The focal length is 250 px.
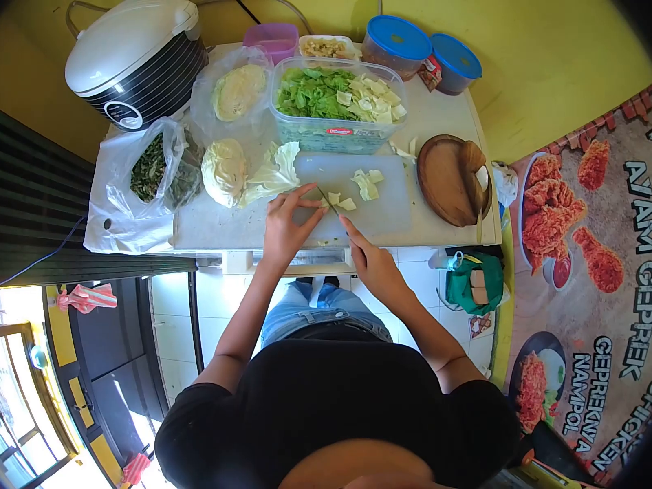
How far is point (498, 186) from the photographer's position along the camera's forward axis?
4.012ft

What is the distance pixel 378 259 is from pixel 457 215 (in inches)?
8.59

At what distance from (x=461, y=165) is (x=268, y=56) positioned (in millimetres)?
455

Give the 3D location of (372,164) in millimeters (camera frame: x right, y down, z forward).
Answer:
(87, -146, 443)

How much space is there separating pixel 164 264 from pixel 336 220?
0.857 meters

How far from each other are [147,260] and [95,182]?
0.494 m

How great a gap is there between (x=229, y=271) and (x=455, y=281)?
1.293 metres

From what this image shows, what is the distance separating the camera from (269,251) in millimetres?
385

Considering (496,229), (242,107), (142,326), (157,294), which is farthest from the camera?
(157,294)

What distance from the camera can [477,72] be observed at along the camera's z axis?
413mm

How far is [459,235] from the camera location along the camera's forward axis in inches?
18.34

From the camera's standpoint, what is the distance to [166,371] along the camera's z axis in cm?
116.1

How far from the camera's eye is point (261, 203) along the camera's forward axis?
0.417 meters

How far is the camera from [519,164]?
3.875 feet

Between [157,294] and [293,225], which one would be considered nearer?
[293,225]

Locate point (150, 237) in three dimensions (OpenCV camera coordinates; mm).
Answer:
(-324, -11, 380)

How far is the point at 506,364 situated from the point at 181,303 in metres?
2.121

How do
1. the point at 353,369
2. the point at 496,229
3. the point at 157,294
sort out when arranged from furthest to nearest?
the point at 157,294, the point at 496,229, the point at 353,369

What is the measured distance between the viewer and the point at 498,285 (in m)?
1.166

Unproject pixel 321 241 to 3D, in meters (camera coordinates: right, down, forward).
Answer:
(-0.007, -0.005, 0.430)

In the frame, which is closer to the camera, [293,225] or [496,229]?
[293,225]

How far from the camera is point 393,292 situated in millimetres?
361

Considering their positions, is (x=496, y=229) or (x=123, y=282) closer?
(x=496, y=229)
